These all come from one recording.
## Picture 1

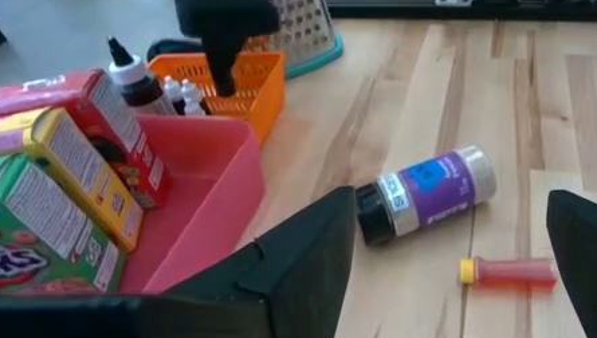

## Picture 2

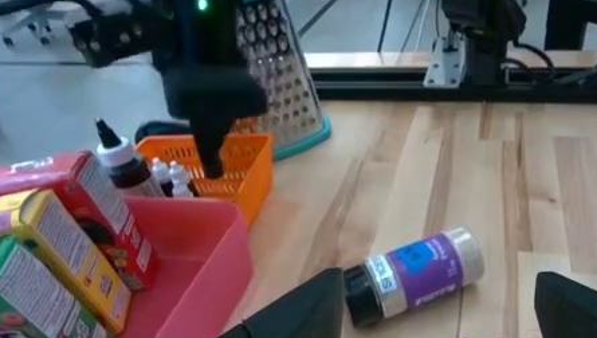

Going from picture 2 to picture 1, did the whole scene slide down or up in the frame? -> up
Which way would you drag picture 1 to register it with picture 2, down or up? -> down
